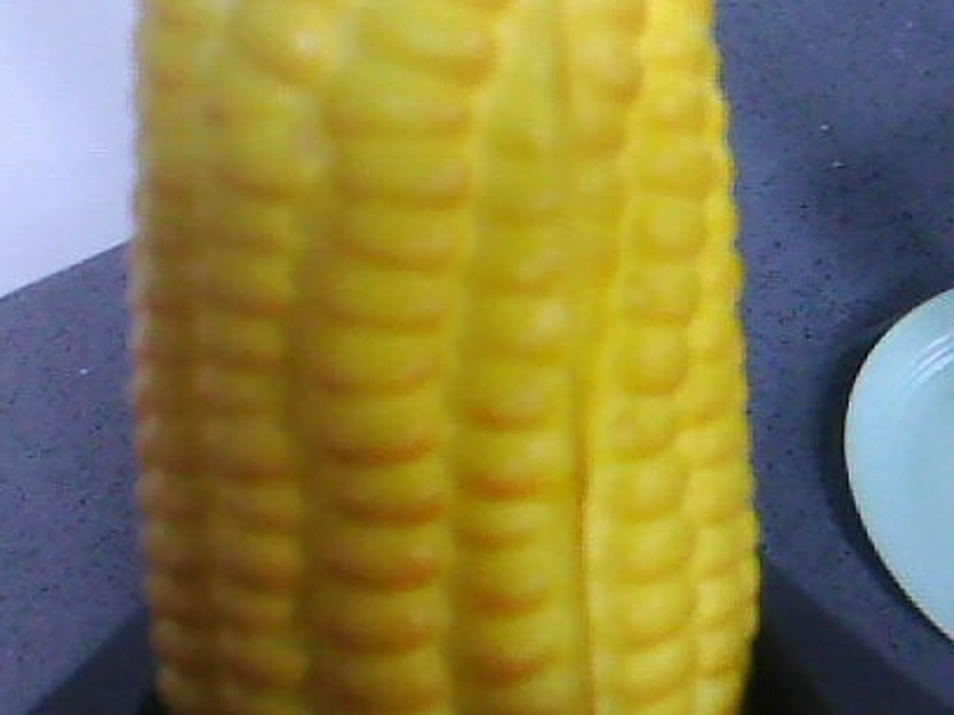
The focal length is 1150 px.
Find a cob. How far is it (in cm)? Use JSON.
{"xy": [443, 389], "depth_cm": 7.6}
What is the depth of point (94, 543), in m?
0.504
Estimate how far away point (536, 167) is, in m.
0.075
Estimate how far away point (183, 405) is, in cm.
8.0
